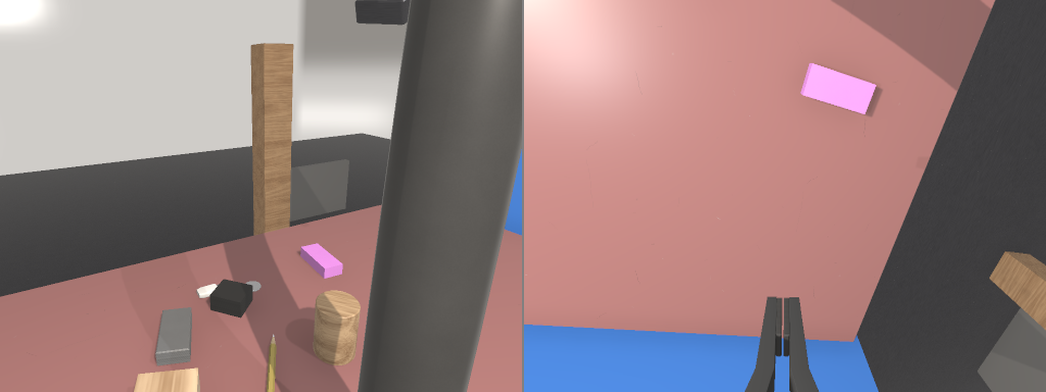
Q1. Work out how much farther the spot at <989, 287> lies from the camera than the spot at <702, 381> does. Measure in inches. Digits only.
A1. 51.2

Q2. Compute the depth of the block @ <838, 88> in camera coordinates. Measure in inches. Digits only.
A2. 12.7

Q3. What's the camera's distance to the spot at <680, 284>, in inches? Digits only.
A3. 17.0

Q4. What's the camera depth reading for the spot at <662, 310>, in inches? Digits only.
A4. 17.7

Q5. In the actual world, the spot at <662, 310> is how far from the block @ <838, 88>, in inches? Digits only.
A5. 15.8

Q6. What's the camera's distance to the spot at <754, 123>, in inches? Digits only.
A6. 13.7

